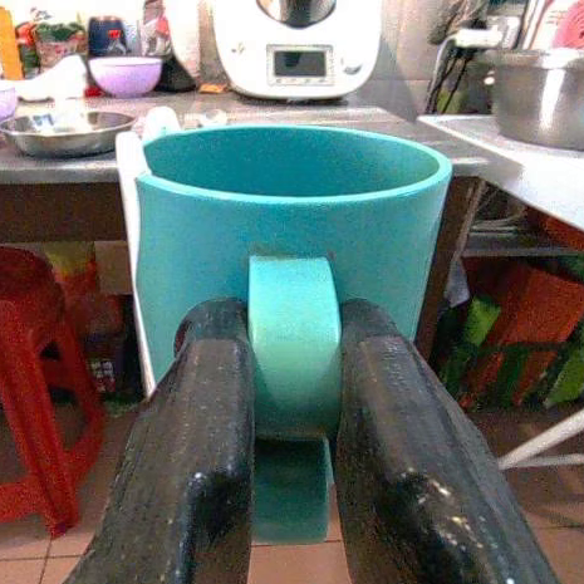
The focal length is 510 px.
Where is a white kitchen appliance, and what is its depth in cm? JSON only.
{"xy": [284, 49], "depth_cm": 90.1}
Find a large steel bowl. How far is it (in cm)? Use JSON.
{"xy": [560, 97], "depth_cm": 61.8}
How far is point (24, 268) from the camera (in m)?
0.896
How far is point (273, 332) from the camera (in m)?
0.079
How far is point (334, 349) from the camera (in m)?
0.078
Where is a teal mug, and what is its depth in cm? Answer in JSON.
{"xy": [295, 220], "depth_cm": 8.7}
